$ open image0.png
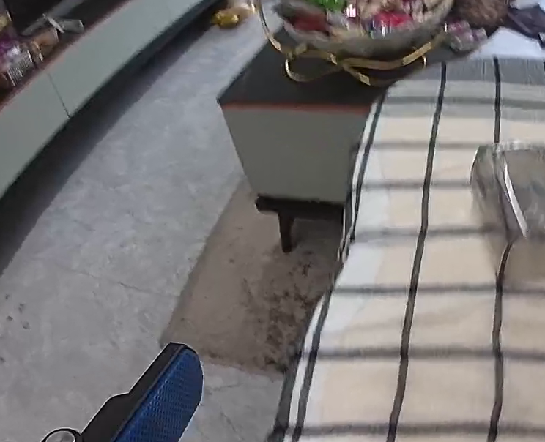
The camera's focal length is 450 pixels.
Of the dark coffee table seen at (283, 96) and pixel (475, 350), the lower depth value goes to pixel (475, 350).
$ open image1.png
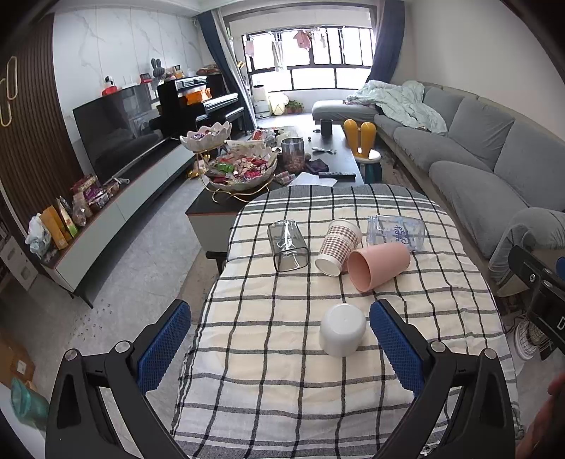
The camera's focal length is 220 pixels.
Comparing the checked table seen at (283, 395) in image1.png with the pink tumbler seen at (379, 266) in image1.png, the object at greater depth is the pink tumbler.
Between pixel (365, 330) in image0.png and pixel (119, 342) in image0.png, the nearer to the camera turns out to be pixel (365, 330) in image0.png.
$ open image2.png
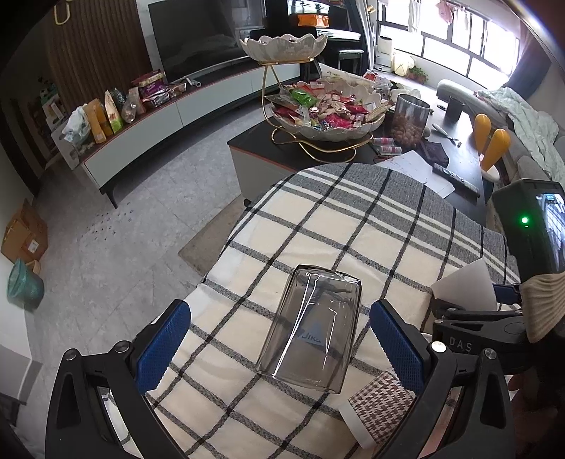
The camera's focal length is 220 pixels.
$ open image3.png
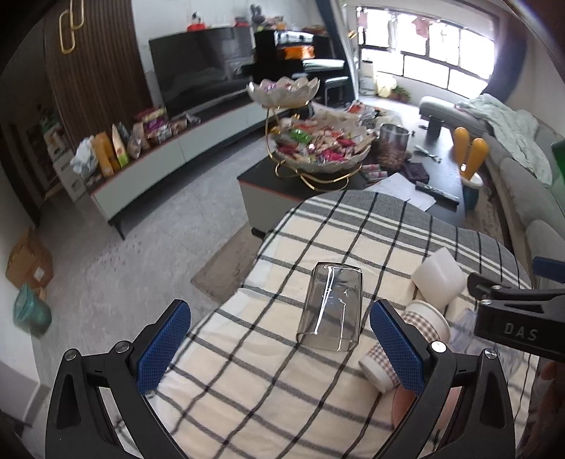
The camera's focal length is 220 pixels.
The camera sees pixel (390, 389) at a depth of 16 centimetres.
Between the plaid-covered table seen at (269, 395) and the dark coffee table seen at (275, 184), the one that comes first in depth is the plaid-covered table.
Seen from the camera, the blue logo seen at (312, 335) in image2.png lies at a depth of 14 centimetres.
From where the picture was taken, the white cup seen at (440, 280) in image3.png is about 22 centimetres away.
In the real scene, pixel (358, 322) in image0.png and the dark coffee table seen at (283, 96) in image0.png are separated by 46 centimetres, point to point.
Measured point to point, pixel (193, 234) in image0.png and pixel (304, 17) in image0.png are 64 centimetres apart.
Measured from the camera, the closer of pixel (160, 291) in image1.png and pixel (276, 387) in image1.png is pixel (276, 387) in image1.png.
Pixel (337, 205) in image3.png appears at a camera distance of 39 centimetres.
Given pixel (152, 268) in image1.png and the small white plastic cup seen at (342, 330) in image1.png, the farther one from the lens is pixel (152, 268) in image1.png.
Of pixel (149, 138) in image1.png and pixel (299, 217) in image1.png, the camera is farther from pixel (149, 138) in image1.png.
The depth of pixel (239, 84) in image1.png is 269 centimetres.
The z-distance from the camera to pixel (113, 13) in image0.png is 143 centimetres.
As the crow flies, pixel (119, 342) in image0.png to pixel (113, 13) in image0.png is 113 centimetres.
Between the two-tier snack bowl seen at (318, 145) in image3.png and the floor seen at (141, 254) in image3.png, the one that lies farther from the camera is the floor.
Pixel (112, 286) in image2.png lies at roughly 76 centimetres from the camera.
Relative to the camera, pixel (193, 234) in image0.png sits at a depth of 112 centimetres.
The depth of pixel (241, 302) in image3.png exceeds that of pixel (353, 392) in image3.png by 9 centimetres.
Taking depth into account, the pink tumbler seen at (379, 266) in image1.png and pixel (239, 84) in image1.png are 350 centimetres apart.
